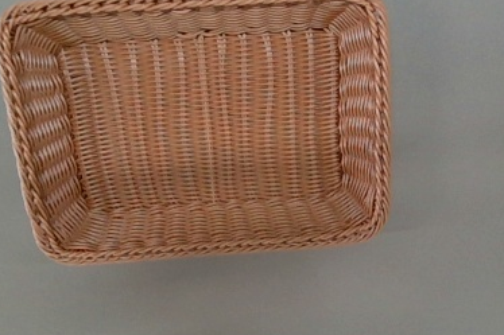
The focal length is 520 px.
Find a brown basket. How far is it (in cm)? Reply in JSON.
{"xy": [187, 123], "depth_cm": 53.3}
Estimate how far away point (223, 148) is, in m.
0.54
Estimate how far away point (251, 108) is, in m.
0.53
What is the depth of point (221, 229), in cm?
52.4
